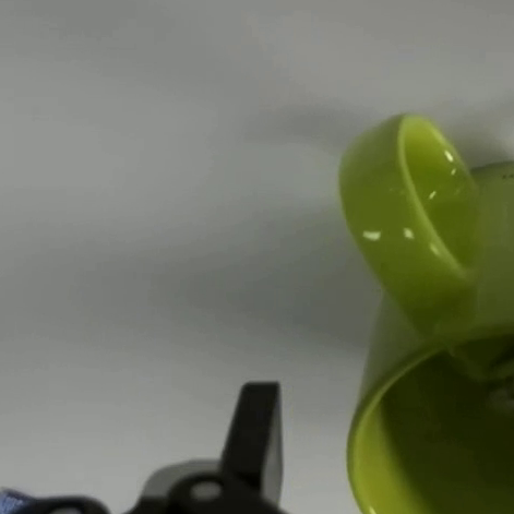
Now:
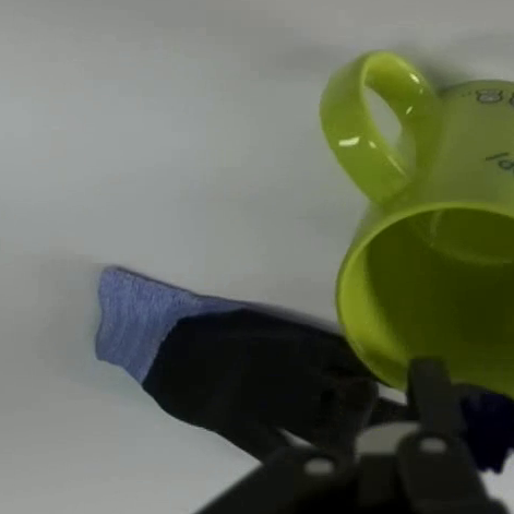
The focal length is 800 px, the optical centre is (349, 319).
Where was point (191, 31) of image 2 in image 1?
[89, 267]
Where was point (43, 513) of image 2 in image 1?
out of view
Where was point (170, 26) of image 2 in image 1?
[66, 262]
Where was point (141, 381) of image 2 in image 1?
out of view
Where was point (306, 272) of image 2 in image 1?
hidden
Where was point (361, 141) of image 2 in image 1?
moved
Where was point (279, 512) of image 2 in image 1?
on the gripper
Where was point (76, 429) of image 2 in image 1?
out of view
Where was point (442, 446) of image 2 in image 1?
on the gripper
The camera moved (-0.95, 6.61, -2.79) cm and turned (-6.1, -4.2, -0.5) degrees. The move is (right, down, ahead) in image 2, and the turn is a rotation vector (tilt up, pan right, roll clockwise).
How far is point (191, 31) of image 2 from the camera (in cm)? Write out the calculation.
Same point in image 1: (89, 267)
Lens distortion: small
Corrected for the turn = (89, 267) rotated by (6.1, 4.2, 0.5) degrees = (150, 180)
Shift in y = 180 − 31 = 149 px
Pixels from centre = 180 − 319 = -139 px
Depth = (focal length × move down − pixels from centre × move ahead) / shift = (800 × 6.61 − (-139) × (-2.79)) / 149 = (5288 − 387.81) / 149 = 4900.19 / 149 = 32.9 cm
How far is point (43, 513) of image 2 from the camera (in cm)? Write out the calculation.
Same point in image 1: out of view, so can't triangulate
Depth by eye ≈ 59.2 cm
